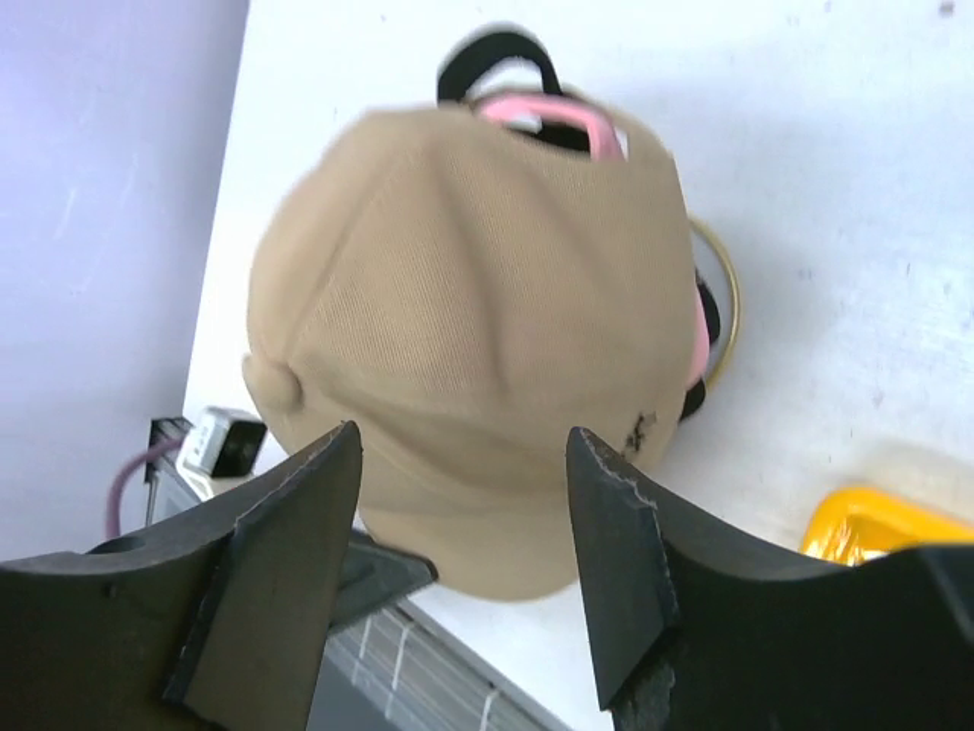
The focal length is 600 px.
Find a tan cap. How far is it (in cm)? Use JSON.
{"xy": [475, 290], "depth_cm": 18.2}
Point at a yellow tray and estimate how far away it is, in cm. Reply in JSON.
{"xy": [860, 524], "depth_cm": 26.5}
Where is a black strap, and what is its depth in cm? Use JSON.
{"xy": [502, 44], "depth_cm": 20.1}
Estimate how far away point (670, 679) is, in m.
0.070
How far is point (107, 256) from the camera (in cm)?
72.9
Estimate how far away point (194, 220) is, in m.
0.791
